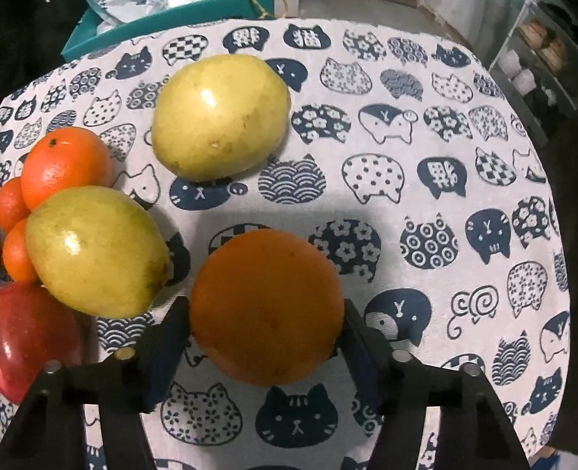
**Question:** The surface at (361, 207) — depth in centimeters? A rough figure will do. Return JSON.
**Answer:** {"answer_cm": 15}

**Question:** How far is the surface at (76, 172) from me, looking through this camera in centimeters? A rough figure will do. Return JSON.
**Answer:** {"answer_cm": 11}

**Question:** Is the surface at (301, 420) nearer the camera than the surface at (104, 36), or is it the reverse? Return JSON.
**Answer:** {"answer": "surface at (301, 420)"}

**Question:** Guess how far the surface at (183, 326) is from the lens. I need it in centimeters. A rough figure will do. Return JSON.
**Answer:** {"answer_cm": 10}

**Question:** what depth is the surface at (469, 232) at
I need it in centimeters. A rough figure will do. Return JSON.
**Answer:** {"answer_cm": 14}

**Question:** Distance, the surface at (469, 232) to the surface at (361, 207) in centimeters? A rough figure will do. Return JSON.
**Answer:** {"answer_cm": 8}

